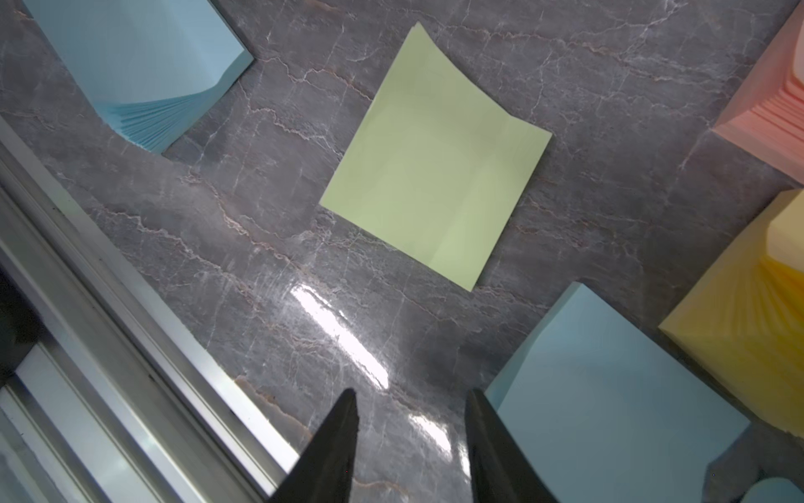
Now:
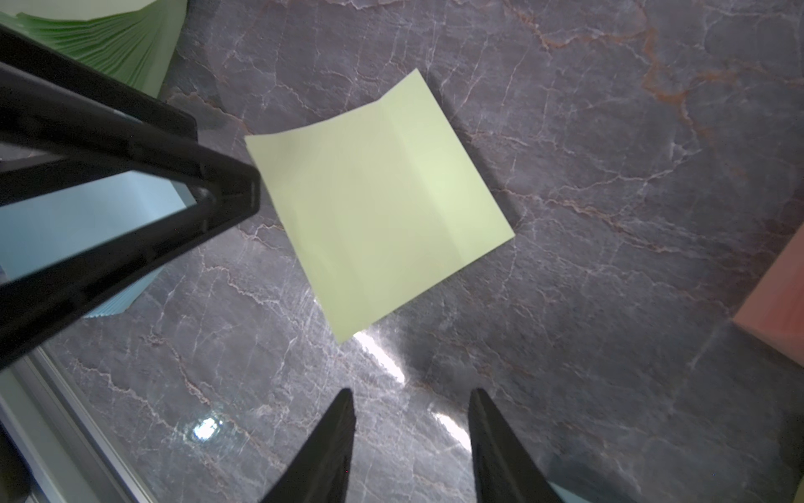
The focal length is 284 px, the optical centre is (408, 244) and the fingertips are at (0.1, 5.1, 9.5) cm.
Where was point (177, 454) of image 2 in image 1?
[211, 286]
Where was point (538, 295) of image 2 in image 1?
[560, 118]
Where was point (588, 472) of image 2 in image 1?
[601, 260]
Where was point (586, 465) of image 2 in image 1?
[599, 254]
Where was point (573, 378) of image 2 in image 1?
[589, 183]
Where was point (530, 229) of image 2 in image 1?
[554, 65]
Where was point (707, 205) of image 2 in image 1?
[692, 44]
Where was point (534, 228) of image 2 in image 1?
[558, 65]
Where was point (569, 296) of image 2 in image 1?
[586, 117]
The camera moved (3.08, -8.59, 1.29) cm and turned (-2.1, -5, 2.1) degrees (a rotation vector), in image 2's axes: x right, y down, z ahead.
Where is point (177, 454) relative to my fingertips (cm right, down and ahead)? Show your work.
Same point in image 1: (211, 286)
Lens distortion: small
Corrected for the turn = (211, 286) rotated by (2.1, 5, -2.1) degrees = (248, 280)
Parallax in y = 280 - 454 = -174 px
Pixels from centre = 280 - 244 = 36 px
Depth = (focal length * move down - pixels from centre * move ahead) / parallax = (284 * (-8.59) - 36 * 1.29) / (-174) = (-2439.56 - 46.44) / (-174) = -2486 / (-174) = 14.3 cm
Right of the camera ≈ -11.7 cm
Down from the camera ≈ 9.9 cm
Offset = (right, down, depth) - fingertips = (-11.7, 9.9, 14.3) - (0.1, 5.1, 9.5) = (-11.8, 4.8, 4.8) cm
Would closing now pinch that exact spot? no
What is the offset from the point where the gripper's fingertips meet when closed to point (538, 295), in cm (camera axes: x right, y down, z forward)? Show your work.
Same point in image 1: (560, 118)
Lens distortion: small
Corrected for the turn = (560, 118) rotated by (2.1, 5, -2.1) degrees = (591, 92)
Parallax in y = 92 - 295 = -203 px
Pixels from centre = 92 - 244 = -152 px
Depth = (focal length * move down - pixels from centre * move ahead) / parallax = (284 * (-8.59) - (-152) * 1.29) / (-203) = (-2439.56 - (-196.08)) / (-203) = -2243.48 / (-203) = 11.1 cm
Right of the camera = (x - centre x) * depth / focal length = (538 - 408) * 11.1 / 284 = 5.1 cm
Down from the camera = (y - centre y) * depth / focal length = (295 - 244) * 11.1 / 284 = 2.0 cm
Offset = (right, down, depth) - fingertips = (5.1, 2.0, 11.1) - (0.1, 5.1, 9.5) = (5.0, -3.1, 1.6) cm
Would closing now pinch that exact spot? no
